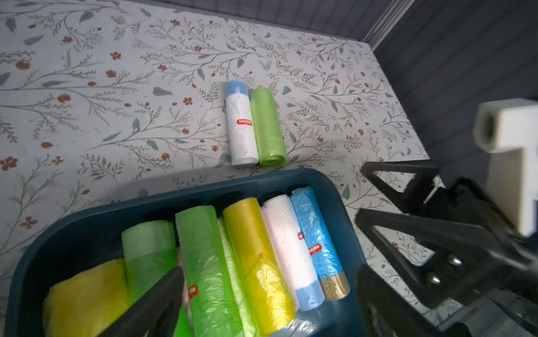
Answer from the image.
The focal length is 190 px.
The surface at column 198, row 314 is 8 centimeters above the tabletop.
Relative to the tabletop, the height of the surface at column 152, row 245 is 8 centimeters.
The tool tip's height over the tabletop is 20 centimeters.
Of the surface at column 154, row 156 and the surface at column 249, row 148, the surface at column 249, row 148 is higher.
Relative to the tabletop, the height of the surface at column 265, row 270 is 9 centimeters.
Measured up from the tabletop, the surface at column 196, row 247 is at 9 centimeters.
